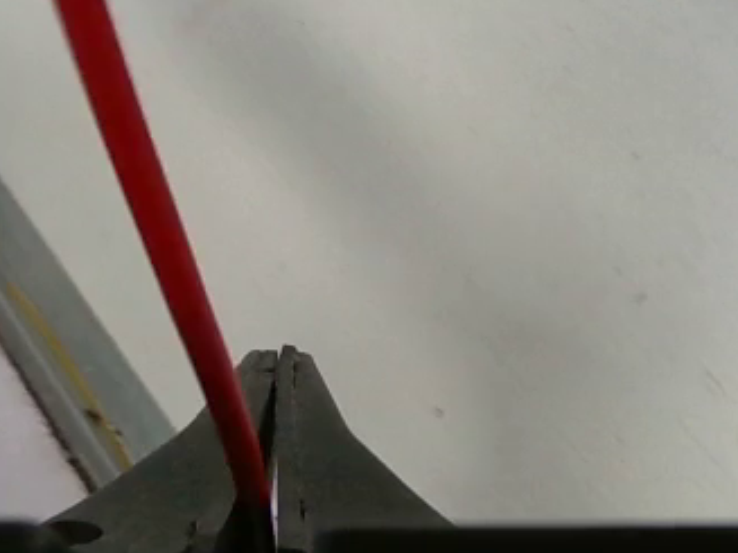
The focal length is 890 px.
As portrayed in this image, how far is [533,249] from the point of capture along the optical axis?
265mm

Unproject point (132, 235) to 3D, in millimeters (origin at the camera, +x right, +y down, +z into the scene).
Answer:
(-81, -14, 299)

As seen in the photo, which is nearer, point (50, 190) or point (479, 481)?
point (479, 481)

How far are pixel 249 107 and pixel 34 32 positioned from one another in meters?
0.096

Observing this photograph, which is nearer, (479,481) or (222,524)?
(222,524)

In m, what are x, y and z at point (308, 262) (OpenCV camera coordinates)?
(-0.020, -0.004, 0.281)

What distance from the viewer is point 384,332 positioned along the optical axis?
0.890ft

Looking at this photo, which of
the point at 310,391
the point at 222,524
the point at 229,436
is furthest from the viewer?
the point at 310,391

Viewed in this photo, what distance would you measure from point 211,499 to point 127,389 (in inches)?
8.55

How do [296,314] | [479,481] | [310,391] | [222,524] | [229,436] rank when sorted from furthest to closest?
[296,314] → [479,481] → [310,391] → [229,436] → [222,524]

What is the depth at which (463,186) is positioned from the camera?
0.273 metres

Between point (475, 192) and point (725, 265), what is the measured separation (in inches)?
2.89

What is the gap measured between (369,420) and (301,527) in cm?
19.2

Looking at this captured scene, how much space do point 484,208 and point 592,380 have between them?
0.060 meters

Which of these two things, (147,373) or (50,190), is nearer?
(147,373)

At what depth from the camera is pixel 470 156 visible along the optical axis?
10.79 inches

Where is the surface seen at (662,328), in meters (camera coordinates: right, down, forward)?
(0.082, 0.015, 0.252)

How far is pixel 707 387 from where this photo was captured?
246 millimetres

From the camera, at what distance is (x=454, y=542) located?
3.3 centimetres

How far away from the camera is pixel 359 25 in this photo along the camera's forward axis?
29.1cm

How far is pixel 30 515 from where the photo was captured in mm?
289

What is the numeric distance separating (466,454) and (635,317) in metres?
0.062

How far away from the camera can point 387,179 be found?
280mm
